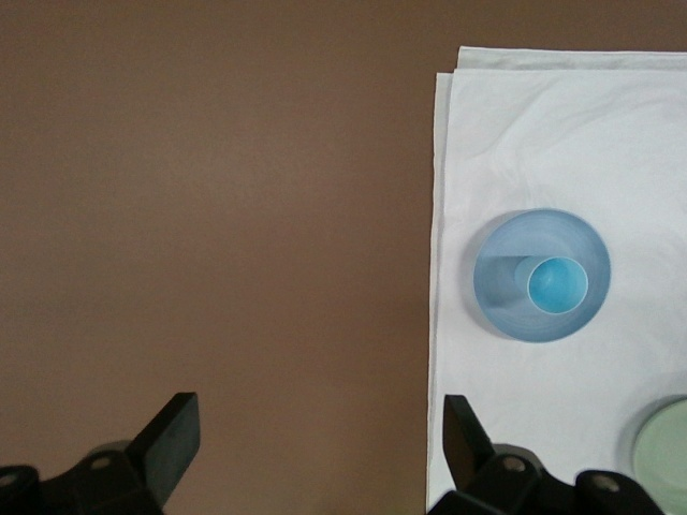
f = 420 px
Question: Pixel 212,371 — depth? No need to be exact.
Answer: 66 cm

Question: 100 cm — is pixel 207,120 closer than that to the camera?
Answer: yes

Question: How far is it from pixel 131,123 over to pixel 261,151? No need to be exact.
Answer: 20 cm

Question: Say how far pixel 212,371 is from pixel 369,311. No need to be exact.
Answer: 27 cm

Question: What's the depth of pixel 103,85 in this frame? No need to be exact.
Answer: 62 cm

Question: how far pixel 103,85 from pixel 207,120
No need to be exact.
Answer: 17 cm

